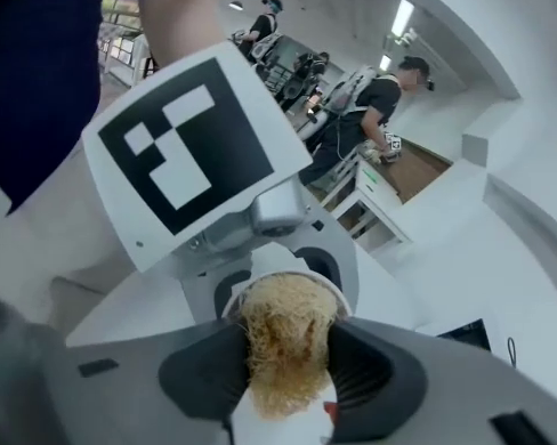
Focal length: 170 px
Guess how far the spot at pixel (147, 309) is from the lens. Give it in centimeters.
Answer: Estimated at 16.7 centimeters.
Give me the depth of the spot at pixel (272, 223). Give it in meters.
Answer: I'd estimate 0.096 meters.
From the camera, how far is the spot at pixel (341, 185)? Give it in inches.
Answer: Estimated at 65.7 inches.
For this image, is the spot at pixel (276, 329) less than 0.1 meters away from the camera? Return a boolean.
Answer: true
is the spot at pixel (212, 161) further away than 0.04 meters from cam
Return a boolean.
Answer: true
